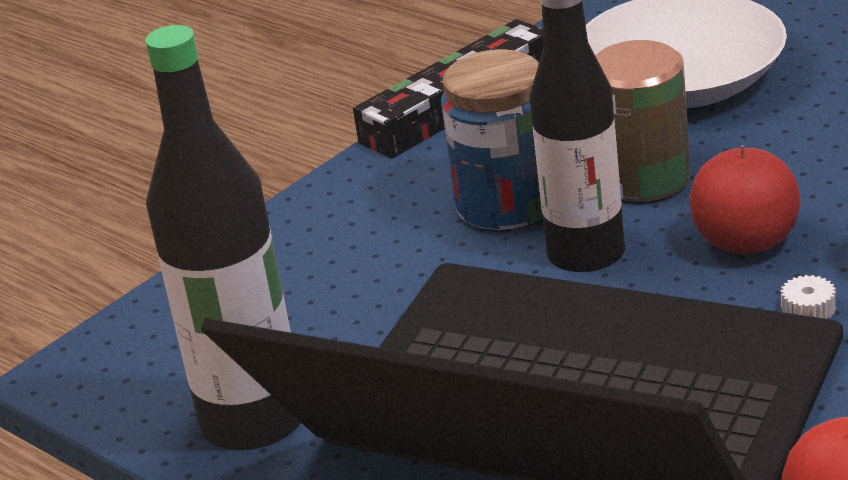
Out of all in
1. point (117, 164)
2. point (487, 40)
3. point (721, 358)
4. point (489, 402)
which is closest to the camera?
point (489, 402)

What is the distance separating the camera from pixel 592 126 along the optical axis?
1.431 m

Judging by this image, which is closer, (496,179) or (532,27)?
(496,179)

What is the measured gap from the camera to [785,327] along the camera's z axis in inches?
54.64

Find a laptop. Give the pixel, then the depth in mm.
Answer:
[552, 417], 1153 mm

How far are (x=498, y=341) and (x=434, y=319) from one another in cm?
5.8

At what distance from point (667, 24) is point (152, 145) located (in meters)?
1.568

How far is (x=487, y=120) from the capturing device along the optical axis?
1497mm

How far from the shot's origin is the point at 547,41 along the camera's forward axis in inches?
55.66

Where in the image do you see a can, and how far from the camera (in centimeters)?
(648, 118), 152.0 centimeters

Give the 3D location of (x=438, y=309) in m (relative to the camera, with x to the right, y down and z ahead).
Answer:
(0.011, 0.051, 1.459)

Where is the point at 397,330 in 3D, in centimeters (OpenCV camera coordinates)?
(-1.9, 6.6, 144.3)

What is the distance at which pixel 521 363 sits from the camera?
1390 millimetres

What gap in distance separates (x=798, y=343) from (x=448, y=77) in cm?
34.3

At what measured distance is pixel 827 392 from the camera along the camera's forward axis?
1.342m

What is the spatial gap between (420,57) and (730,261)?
1886 millimetres

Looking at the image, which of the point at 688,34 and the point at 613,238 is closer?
the point at 613,238

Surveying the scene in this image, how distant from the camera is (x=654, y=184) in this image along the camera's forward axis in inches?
61.11

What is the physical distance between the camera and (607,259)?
4.905 feet
